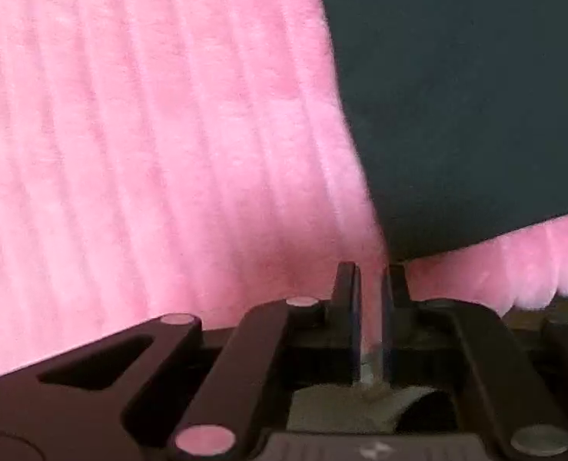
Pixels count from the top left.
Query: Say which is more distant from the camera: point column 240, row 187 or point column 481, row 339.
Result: point column 240, row 187
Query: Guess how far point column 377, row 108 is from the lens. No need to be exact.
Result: 17 cm
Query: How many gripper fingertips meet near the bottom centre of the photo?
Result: Two
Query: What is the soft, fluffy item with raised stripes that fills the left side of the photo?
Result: It is a ribbed plush fabric, like a blanket.
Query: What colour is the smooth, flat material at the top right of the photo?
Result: Dark green-grey
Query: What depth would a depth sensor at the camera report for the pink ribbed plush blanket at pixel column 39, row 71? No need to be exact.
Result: 19 cm
